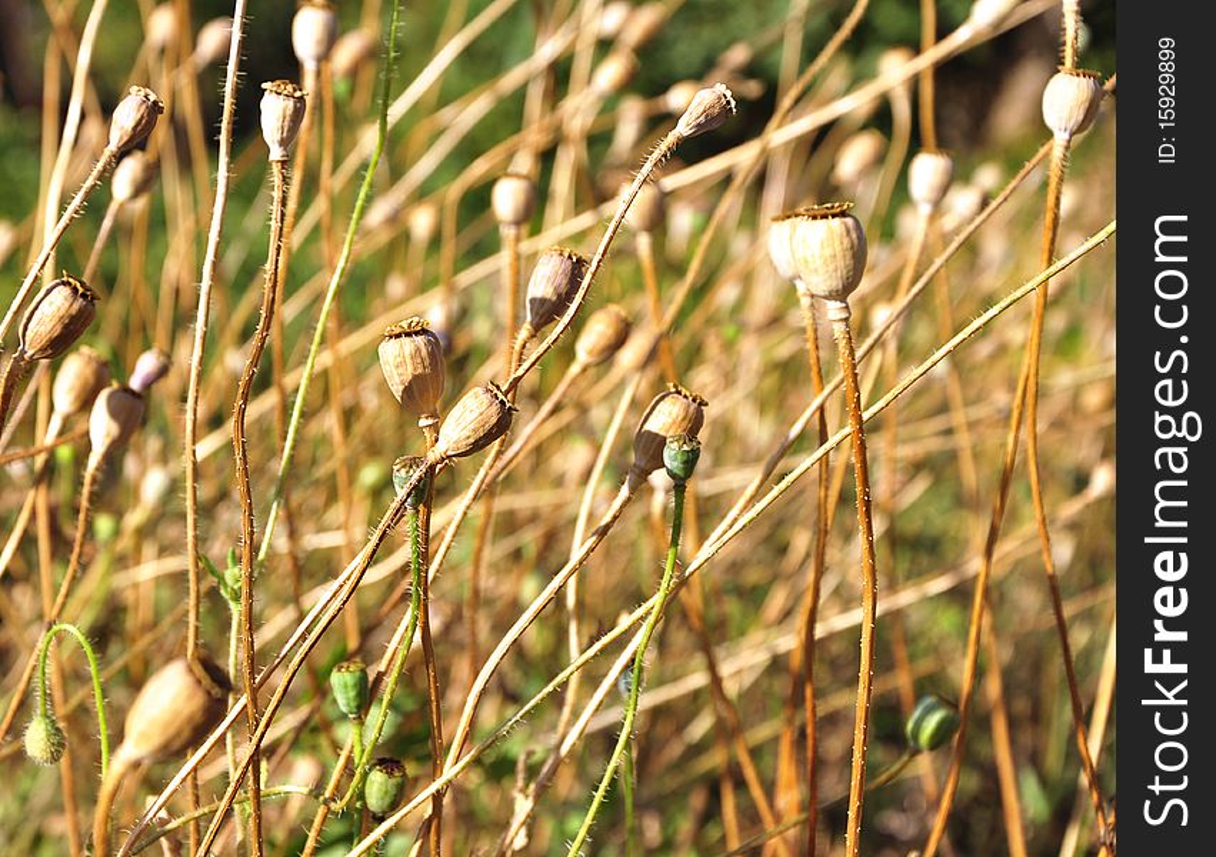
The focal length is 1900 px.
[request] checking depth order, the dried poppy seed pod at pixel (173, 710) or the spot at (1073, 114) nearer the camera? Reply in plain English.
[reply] Comparing the dried poppy seed pod at pixel (173, 710) with the spot at (1073, 114), the nearer to the camera is the dried poppy seed pod at pixel (173, 710).
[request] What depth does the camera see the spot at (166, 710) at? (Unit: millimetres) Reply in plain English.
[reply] From where the picture was taken, the spot at (166, 710) is about 260 mm away.
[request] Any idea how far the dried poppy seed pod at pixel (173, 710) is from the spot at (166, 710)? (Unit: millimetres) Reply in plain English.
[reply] distance from the dried poppy seed pod at pixel (173, 710) to the spot at (166, 710) is roughly 1 mm
